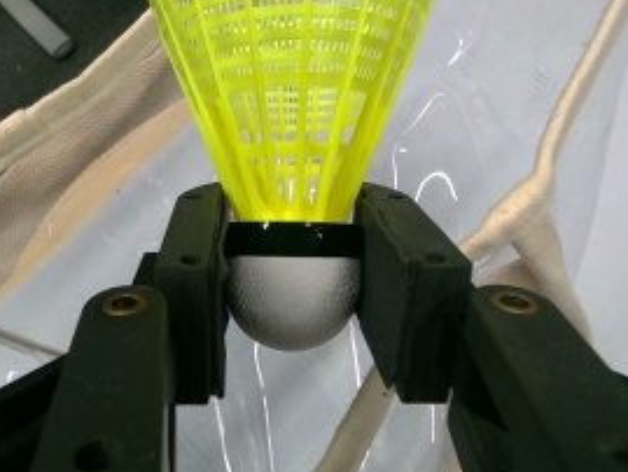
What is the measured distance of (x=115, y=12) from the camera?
1.299m

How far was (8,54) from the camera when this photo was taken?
4.227ft

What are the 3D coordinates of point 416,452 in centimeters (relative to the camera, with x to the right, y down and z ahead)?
(5.5, 11.8, 28.6)

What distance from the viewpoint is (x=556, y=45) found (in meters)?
0.368

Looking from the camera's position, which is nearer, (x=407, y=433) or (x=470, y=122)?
(x=407, y=433)

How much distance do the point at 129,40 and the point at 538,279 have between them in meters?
0.134

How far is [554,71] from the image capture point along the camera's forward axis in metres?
0.362

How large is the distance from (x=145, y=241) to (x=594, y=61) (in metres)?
0.295

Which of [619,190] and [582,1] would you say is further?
[582,1]

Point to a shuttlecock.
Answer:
(292, 297)

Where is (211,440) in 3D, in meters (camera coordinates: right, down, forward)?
(-0.062, 0.122, 0.299)

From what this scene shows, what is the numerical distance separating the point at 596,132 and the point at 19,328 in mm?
412

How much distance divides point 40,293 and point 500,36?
15.00 inches

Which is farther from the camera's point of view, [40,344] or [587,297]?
[40,344]

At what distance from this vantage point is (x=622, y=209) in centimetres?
32.3

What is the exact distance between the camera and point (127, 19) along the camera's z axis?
1285 millimetres

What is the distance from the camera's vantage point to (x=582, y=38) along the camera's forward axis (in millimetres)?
368

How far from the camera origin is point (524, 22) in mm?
378
